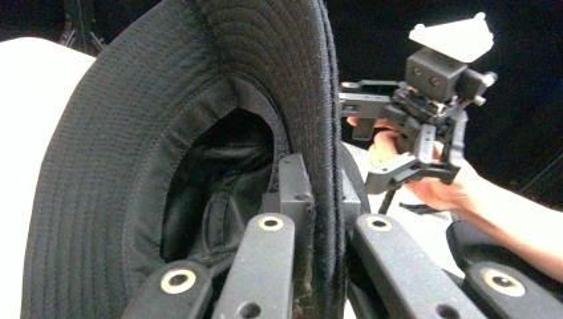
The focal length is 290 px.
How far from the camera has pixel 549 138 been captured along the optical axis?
0.913 meters

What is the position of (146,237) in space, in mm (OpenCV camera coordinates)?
(-97, 55, 205)

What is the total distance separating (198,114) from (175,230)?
91mm

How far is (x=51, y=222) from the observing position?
0.563ft

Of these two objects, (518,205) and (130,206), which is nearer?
(130,206)

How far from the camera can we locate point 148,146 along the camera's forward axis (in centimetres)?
20.6

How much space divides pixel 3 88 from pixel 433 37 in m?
0.478

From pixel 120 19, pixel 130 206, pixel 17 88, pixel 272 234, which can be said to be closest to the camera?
pixel 272 234

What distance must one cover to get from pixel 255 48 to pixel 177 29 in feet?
0.222

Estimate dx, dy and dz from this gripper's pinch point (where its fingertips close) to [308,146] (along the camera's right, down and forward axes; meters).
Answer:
(-0.001, -0.012, -0.018)

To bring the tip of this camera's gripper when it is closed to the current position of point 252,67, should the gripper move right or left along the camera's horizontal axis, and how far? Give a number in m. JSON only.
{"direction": "left", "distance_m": 0.027}

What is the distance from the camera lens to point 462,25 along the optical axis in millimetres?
213

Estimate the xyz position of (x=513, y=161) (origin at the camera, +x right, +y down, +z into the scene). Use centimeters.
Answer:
(81.6, 0.6, 100.7)

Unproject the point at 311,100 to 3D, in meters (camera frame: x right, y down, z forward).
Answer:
(0.009, -0.019, 0.090)

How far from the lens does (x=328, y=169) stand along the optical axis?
0.078m

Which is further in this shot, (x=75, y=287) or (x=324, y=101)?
(x=75, y=287)

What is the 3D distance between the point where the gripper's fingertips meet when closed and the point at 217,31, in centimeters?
12.9

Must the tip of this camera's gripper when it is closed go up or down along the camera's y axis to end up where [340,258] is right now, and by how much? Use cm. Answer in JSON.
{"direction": "down", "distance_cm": 1.7}

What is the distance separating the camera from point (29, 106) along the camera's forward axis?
1.123 ft

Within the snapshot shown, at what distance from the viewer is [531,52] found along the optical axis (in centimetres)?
76.2

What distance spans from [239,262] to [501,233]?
0.348 m

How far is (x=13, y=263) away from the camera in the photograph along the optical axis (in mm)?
217

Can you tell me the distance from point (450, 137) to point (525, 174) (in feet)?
3.550

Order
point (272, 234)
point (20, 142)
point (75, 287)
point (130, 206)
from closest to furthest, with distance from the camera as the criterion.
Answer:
1. point (272, 234)
2. point (75, 287)
3. point (130, 206)
4. point (20, 142)

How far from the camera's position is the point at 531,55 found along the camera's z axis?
76.5cm

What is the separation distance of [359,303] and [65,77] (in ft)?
1.615

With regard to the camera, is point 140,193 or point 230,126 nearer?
point 140,193
